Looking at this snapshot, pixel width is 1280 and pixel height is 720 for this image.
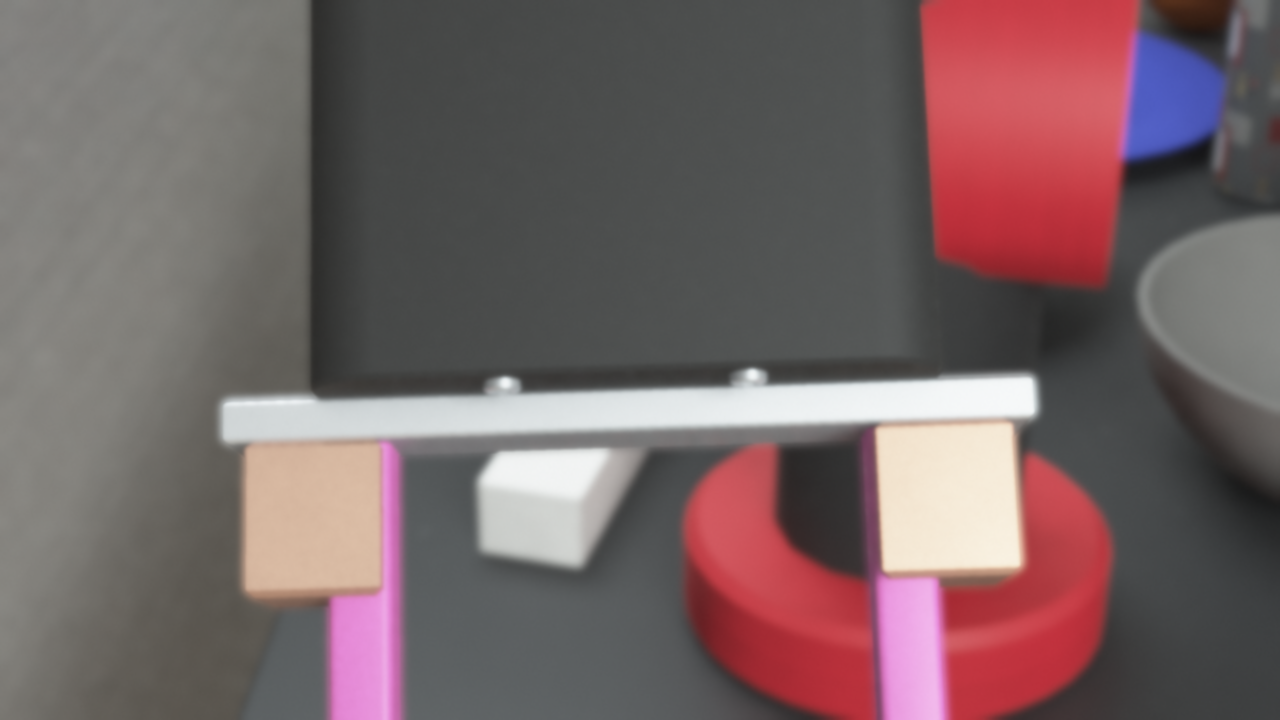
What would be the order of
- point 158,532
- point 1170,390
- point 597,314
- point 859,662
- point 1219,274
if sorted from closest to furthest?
point 597,314
point 859,662
point 1170,390
point 1219,274
point 158,532

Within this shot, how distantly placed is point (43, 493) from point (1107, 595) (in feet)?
1.412

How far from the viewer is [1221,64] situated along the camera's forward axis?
121.3 centimetres

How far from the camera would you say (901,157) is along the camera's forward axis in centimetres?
30.0

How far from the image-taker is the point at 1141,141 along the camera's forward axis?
107.9cm

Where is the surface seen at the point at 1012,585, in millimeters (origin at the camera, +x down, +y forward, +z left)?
(72, 686, -118)

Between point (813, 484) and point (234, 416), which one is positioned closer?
point (234, 416)

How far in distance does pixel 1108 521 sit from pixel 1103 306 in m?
0.179

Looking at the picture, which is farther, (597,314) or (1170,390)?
(1170,390)

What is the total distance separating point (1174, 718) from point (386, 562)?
438mm

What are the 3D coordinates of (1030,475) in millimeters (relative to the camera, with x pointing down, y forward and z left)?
(40, 746, -135)

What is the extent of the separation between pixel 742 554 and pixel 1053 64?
19.8cm

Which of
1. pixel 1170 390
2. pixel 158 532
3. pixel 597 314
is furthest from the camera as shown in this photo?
pixel 158 532

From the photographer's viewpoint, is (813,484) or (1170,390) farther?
(1170,390)

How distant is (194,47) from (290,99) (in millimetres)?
220

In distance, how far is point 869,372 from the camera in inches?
11.82

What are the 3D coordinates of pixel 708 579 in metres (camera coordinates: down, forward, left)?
(0.071, 0.697, -0.022)

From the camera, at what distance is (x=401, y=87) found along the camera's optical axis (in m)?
0.302

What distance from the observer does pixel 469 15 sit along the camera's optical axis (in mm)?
304

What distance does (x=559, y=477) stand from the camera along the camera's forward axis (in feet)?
2.485

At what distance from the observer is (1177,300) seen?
2.775 feet

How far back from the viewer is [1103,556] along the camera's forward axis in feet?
2.313

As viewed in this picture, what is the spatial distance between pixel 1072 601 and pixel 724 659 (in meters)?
0.112
